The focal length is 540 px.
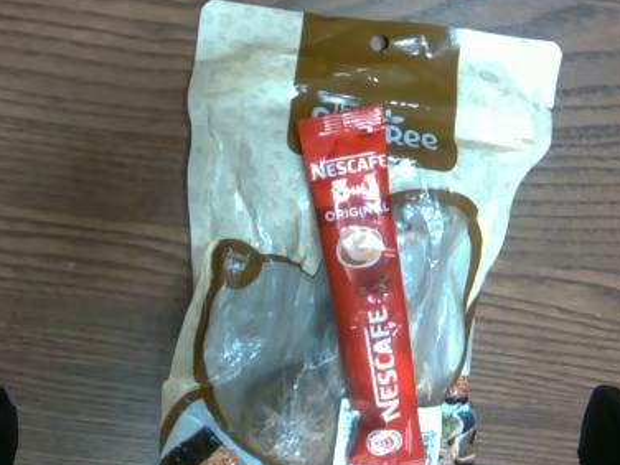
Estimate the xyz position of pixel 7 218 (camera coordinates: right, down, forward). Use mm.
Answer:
(-136, -6, 234)

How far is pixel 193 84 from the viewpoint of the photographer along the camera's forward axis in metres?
0.222

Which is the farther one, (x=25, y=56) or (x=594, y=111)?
(x=594, y=111)

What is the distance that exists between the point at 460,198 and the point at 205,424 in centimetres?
14.6

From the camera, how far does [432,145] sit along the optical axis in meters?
0.220

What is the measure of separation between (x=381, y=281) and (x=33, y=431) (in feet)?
0.598

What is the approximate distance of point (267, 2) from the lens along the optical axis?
0.746 feet

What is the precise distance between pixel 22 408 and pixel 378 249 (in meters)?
0.185

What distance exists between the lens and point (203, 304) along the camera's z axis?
9.01 inches

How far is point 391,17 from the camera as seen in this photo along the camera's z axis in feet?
0.762

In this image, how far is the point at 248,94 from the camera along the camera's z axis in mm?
215

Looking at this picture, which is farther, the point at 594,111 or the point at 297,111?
the point at 594,111

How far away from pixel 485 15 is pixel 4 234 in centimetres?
23.5

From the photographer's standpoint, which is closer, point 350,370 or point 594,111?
point 350,370

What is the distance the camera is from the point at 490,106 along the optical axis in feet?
0.753

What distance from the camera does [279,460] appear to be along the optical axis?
0.232 metres

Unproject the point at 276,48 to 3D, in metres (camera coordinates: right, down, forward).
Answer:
(-0.014, -0.077, 0.222)

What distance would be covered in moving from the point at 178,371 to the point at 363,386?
78 mm

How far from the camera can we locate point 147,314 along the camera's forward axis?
24.6cm

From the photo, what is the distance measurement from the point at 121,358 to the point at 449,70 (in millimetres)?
196

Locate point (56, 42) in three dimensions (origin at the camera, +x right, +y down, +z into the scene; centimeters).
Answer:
(-10.9, -8.2, 22.4)
